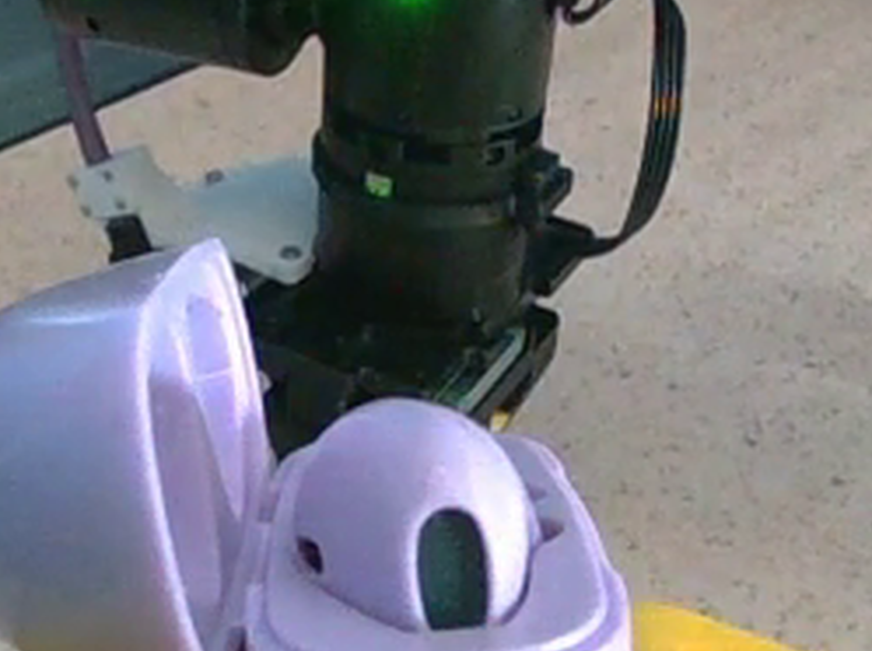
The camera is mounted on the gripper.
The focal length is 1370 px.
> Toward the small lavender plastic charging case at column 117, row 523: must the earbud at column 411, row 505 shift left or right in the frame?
left
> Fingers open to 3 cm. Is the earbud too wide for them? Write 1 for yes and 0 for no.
0
